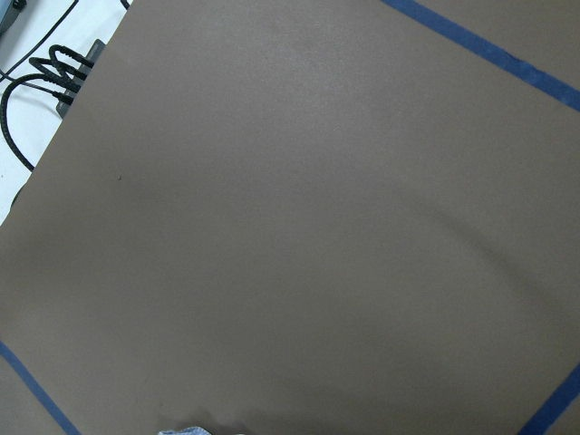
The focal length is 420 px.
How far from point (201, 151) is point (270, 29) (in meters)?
0.101

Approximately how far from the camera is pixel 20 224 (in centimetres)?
36.2

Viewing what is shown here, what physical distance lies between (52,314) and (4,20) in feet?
1.264

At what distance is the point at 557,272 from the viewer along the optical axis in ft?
0.770

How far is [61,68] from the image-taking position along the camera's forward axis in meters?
0.385

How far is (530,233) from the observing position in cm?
24.0

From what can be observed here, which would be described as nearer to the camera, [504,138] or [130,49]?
[504,138]

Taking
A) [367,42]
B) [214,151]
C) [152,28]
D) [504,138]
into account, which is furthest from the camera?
[152,28]

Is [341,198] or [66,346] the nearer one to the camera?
[341,198]

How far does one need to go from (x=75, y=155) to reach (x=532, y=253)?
34.3cm

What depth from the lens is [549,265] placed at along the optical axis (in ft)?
0.775

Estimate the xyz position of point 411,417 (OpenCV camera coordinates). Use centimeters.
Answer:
(7.3, 12.2, 25.4)

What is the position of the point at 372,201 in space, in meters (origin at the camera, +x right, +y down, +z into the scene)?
(0.053, -0.009, 0.269)

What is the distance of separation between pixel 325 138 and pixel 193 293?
0.146 meters

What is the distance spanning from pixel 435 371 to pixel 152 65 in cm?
29.8

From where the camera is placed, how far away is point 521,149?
24.4 cm

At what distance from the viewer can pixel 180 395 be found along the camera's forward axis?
0.997ft

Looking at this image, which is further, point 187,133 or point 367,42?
point 187,133

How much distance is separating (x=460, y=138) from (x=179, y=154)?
197 mm

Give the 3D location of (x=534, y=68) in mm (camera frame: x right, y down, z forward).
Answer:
(142, -86, 244)

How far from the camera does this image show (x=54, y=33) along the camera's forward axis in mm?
498

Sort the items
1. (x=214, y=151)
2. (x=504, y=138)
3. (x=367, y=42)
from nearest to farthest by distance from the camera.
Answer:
(x=504, y=138), (x=367, y=42), (x=214, y=151)

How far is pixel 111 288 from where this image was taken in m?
0.329
